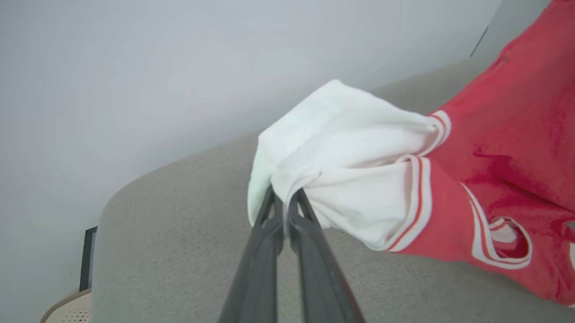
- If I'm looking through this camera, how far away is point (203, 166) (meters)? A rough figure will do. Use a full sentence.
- Looking through the camera, point (203, 166) is about 0.41 m away.
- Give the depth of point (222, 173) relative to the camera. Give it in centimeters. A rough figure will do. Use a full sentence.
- The z-distance from the camera to point (222, 173) is 39 cm.
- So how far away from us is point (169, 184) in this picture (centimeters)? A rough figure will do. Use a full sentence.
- Seen from the camera, point (169, 184) lies at a depth of 40 cm.
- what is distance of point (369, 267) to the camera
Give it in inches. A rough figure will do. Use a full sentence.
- Relative to the camera, point (369, 267) sits at a depth of 11 in.
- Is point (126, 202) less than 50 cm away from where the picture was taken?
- yes
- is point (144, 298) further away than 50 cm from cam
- no
